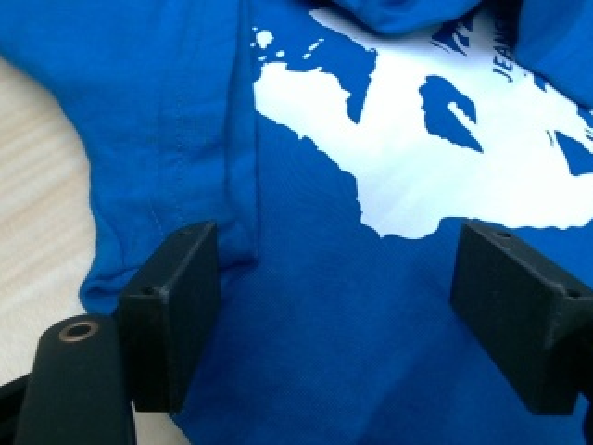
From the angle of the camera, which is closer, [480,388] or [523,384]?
[523,384]

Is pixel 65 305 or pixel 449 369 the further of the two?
pixel 65 305

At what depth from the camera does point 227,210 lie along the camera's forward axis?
3.63 inches

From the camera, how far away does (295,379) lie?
0.288ft

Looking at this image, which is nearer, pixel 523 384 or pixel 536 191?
pixel 523 384

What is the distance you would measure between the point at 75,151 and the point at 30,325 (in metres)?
0.056

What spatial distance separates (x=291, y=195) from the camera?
0.099 m

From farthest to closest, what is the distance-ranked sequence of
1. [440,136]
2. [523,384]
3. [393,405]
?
1. [440,136]
2. [393,405]
3. [523,384]

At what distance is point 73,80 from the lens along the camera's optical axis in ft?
0.370

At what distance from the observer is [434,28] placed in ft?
0.381

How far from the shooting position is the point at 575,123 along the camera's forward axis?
4.38 inches

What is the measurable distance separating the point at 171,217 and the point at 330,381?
51 millimetres

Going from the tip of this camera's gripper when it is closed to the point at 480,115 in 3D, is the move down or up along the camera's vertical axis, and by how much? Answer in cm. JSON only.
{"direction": "up", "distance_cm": 3.7}

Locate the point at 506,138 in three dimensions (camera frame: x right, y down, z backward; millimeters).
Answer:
(58, -23, -109)

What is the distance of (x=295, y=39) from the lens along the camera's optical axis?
0.115 meters

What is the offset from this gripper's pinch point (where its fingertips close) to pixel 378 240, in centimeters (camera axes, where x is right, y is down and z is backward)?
(0.8, -0.3, 1.9)

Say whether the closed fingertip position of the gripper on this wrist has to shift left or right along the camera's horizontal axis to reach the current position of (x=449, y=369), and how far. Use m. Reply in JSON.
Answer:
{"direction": "right", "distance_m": 0.023}

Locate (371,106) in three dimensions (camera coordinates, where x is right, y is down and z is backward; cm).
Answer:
(2.0, -3.1, -10.9)

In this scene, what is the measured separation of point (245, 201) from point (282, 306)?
0.083 ft

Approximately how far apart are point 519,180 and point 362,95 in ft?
0.151

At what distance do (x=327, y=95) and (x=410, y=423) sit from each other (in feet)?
0.273

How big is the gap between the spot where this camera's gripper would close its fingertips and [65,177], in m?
0.087

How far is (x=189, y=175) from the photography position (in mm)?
95

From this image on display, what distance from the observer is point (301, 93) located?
4.34 inches

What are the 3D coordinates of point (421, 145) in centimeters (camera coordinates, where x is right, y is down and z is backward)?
(3.2, -2.0, -10.2)

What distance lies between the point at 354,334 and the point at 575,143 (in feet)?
0.270

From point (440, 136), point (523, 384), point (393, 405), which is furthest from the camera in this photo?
point (440, 136)
